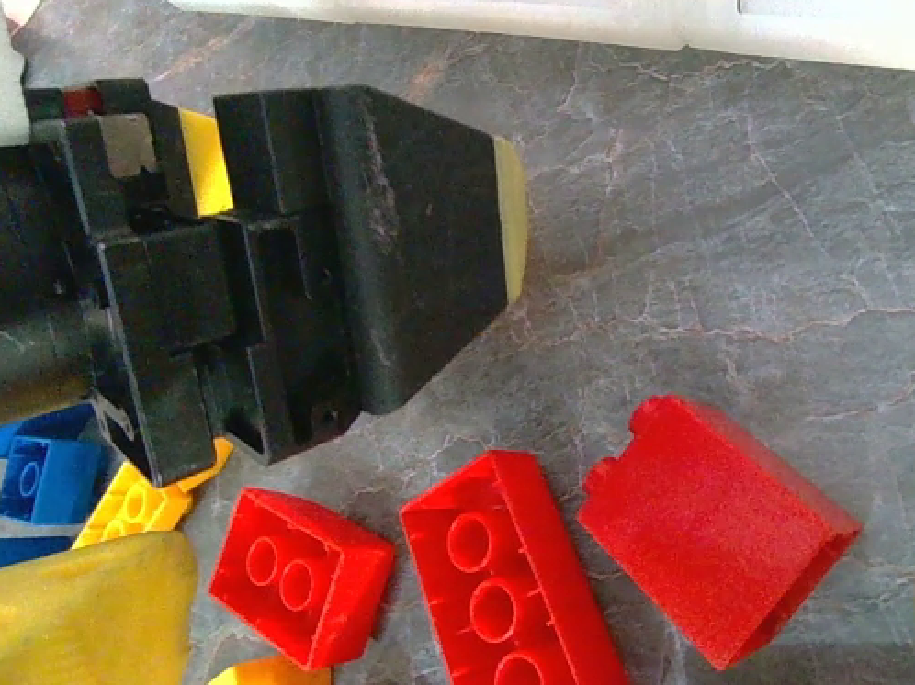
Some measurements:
For the fingertips to be even with the blue brick seen at 48,482, the arm must advance one hundred forty-two millimetres.
Relative to the end effector, the blue brick seen at 48,482 falls on the left.
